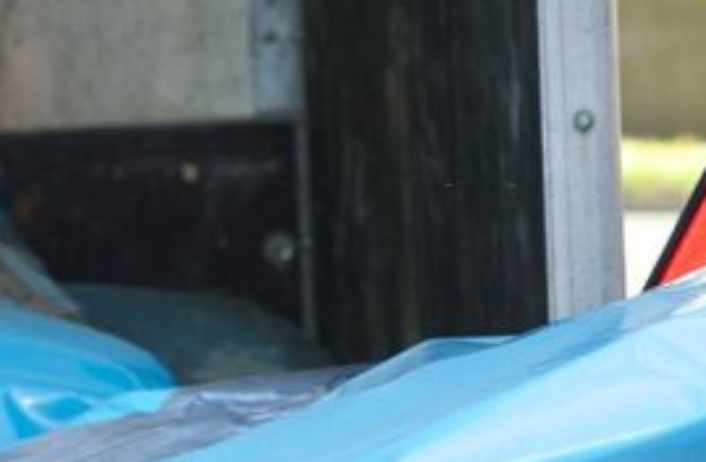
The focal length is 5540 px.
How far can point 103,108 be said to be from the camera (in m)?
10.4

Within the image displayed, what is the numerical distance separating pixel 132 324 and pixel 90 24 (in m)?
1.51

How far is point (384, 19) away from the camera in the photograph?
832cm

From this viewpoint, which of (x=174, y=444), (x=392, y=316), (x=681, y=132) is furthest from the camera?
(x=681, y=132)

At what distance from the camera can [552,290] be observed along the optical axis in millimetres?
5496

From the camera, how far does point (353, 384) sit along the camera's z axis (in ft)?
17.9

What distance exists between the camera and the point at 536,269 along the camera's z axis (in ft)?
20.3

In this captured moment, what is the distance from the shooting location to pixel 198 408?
20.0 ft

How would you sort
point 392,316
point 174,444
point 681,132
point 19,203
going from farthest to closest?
point 681,132, point 19,203, point 392,316, point 174,444

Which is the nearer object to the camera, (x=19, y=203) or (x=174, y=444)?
(x=174, y=444)

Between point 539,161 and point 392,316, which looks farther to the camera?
point 392,316

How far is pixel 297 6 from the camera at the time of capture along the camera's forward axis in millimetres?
10239

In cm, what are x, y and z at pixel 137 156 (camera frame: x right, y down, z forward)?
(-39, -14, 1015)

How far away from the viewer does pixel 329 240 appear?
9.55 m

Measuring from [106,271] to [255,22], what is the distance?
1.90ft

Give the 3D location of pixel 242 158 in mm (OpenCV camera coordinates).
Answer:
(-200, -131, 10035)

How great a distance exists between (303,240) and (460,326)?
8.67ft

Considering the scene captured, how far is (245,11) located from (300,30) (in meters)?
0.11

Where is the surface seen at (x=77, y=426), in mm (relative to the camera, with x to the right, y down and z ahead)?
(-305, 216, 6139)

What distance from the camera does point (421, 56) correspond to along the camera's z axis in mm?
7688

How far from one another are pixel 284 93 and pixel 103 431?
169 inches

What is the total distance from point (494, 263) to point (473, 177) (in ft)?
0.83
